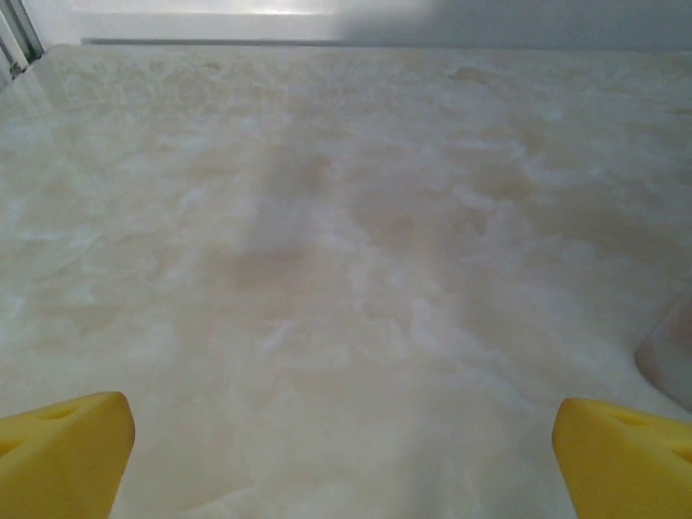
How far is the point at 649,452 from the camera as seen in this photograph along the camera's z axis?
6.7 centimetres

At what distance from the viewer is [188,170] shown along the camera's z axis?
0.833ft

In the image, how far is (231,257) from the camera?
20.6 centimetres

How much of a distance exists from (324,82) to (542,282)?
0.753 ft

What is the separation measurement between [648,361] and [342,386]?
4.69 inches

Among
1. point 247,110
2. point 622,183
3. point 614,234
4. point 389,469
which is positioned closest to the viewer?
point 389,469

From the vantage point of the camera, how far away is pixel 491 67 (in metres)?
0.356

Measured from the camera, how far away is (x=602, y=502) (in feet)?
0.258

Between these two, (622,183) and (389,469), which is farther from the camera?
(622,183)

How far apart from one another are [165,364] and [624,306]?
0.198 m

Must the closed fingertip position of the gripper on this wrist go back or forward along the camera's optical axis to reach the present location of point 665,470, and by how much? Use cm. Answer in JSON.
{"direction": "back", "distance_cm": 3.0}

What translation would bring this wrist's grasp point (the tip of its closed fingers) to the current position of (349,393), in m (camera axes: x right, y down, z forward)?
(0.003, 0.014, 0.066)

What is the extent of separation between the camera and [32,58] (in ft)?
1.350

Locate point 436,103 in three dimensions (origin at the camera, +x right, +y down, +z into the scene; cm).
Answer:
(7.2, -11.8, 31.3)

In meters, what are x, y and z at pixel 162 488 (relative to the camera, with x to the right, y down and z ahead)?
(-0.057, 0.073, 0.137)

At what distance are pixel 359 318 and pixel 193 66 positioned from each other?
28.6cm

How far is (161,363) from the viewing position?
167 millimetres

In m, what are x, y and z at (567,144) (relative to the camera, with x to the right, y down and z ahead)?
(0.150, -0.078, 0.277)

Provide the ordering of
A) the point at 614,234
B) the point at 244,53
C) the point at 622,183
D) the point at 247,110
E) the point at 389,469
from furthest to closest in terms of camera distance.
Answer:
the point at 244,53 → the point at 247,110 → the point at 622,183 → the point at 614,234 → the point at 389,469

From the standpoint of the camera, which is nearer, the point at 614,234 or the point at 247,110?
the point at 614,234

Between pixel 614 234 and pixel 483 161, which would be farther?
pixel 483 161

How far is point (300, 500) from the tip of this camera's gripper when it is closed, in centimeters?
6.0

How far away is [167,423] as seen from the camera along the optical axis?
15.1 cm

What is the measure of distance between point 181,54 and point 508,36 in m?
0.312

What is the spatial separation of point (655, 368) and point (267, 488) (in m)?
0.149

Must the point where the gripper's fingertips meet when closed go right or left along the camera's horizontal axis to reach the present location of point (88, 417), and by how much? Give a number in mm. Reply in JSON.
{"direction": "left", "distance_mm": 48}

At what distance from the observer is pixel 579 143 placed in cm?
27.8
